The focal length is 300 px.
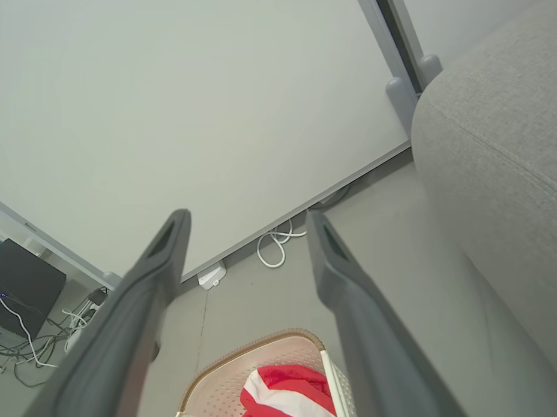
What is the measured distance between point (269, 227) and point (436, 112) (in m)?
0.566

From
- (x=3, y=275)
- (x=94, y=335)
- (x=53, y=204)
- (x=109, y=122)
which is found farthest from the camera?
(x=3, y=275)

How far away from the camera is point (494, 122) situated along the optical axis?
0.279 m

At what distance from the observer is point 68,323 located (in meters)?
1.390

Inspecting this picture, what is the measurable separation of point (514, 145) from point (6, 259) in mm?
2239

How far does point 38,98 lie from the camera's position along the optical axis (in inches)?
22.31

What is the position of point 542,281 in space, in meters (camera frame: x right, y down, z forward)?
(0.207, 0.057, 0.239)

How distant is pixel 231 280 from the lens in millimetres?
910

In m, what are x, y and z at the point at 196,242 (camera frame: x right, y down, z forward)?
(-0.244, 0.102, 0.848)

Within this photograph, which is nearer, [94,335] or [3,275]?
[94,335]

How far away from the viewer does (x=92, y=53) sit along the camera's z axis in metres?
0.537

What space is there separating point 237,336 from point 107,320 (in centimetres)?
74.9

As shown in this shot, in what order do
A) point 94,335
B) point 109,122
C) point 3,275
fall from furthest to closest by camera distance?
point 3,275
point 109,122
point 94,335

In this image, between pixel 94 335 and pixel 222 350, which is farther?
pixel 222 350

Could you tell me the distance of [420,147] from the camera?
40.1cm

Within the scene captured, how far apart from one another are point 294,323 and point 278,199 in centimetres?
31.8

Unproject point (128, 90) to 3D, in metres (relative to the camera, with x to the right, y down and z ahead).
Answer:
(-0.320, -0.252, 0.590)

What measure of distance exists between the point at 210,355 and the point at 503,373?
0.608m

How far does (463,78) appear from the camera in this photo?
0.345m

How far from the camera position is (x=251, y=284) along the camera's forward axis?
84.5cm

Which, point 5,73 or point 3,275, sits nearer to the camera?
point 5,73

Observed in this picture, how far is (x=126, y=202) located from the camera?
74.5 centimetres

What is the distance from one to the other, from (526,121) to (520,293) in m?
0.160
